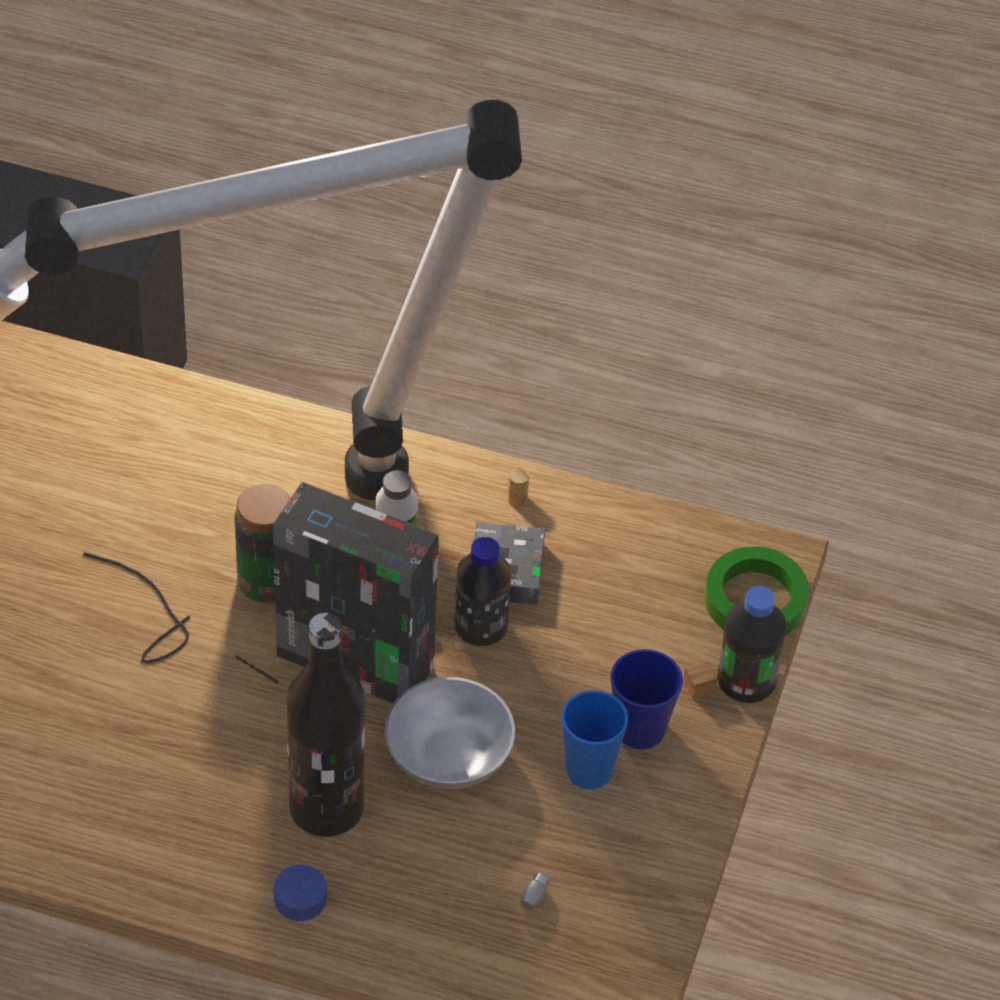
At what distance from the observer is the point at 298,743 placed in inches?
120.94

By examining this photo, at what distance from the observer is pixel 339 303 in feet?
15.568

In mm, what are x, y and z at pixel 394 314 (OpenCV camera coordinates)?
(-158, -279, 4735)

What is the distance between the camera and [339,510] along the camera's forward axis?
316.5cm

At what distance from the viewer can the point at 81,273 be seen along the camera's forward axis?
4342 mm

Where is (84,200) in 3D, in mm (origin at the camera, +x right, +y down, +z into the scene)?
(-580, -418, 4403)

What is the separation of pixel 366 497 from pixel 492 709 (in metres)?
0.327

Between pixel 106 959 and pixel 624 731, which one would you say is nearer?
pixel 624 731

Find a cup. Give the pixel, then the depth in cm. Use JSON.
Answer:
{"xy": [646, 694], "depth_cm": 327.6}

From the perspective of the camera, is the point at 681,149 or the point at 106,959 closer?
the point at 106,959

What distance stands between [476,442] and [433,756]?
4.532ft

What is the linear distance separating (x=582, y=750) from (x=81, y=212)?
0.740m

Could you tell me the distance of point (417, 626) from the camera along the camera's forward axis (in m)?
3.201

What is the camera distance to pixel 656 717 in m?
3.209

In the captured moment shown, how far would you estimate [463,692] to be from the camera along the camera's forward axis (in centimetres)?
326.6

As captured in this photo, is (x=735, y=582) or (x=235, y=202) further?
(x=735, y=582)

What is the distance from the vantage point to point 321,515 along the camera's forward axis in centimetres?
316.0

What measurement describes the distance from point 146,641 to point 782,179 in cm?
193.0
